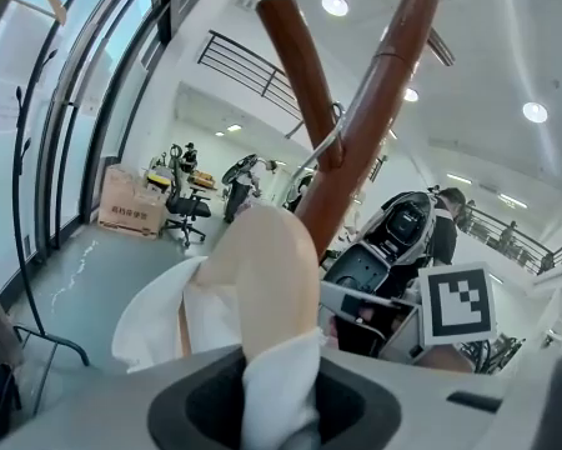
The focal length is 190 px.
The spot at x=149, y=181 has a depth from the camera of 255 centimetres.
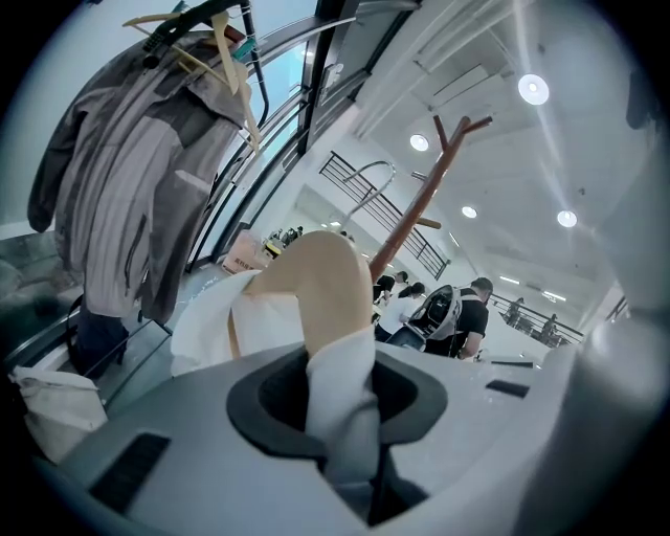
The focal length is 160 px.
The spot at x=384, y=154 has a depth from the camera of 433 centimetres.
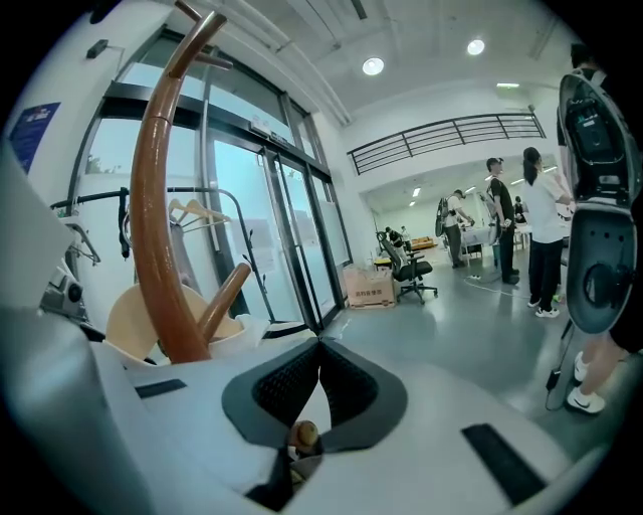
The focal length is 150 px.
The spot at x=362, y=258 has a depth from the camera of 313 centimetres.
